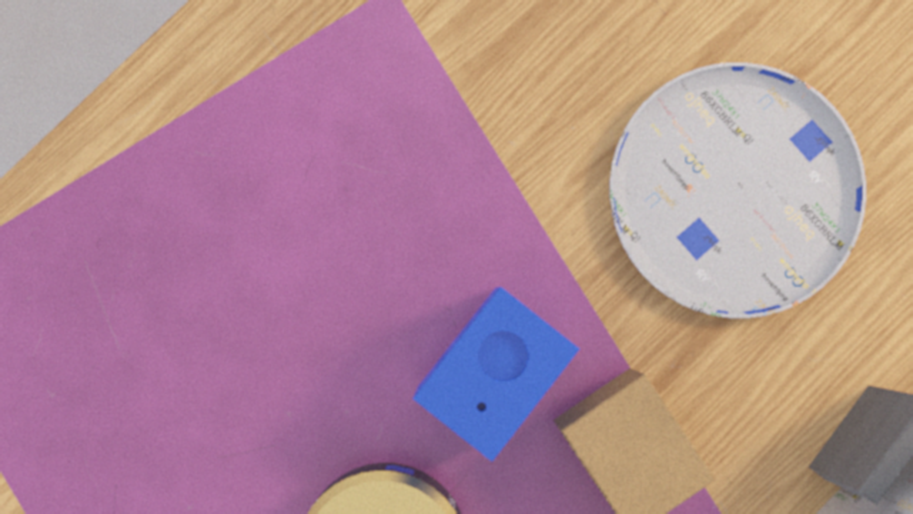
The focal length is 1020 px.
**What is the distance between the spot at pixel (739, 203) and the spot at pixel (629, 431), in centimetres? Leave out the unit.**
13.7

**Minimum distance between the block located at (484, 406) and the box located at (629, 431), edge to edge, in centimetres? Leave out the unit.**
2.0

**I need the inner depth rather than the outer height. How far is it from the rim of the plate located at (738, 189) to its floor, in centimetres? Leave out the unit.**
0.9

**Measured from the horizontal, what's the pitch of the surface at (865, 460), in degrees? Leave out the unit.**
90

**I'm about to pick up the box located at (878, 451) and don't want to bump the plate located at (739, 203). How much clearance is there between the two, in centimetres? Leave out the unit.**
5.7

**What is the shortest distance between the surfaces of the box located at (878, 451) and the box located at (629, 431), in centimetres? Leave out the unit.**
5.9

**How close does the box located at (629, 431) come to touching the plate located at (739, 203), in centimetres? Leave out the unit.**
4.1

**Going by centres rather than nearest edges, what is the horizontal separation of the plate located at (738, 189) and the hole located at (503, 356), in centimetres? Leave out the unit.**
14.8

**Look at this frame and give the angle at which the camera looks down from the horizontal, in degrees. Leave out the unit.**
88

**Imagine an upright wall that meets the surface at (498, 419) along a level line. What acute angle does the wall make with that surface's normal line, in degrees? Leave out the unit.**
0

